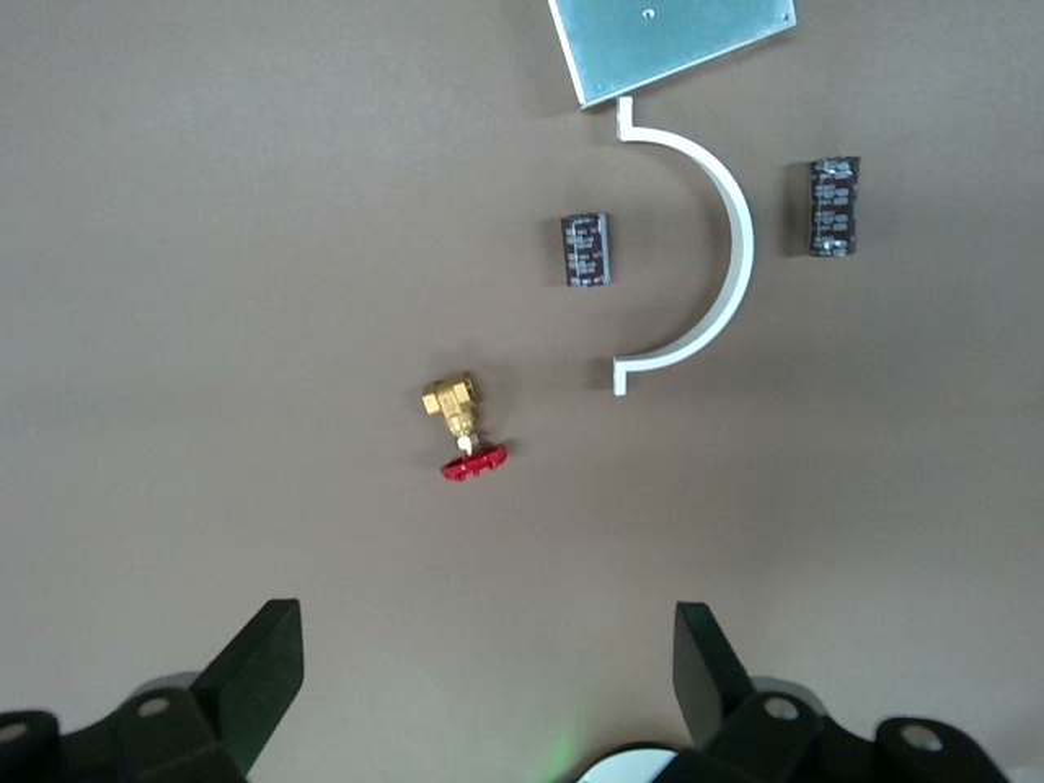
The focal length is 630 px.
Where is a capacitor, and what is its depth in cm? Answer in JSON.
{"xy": [586, 250], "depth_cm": 41.8}
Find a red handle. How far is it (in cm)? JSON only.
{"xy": [475, 464], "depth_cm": 46.5}
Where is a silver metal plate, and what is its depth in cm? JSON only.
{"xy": [669, 41], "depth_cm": 36.3}
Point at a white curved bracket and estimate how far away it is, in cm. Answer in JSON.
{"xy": [743, 252], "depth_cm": 42.0}
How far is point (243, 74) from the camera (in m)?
0.41
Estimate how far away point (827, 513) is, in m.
0.52
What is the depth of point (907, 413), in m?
0.49
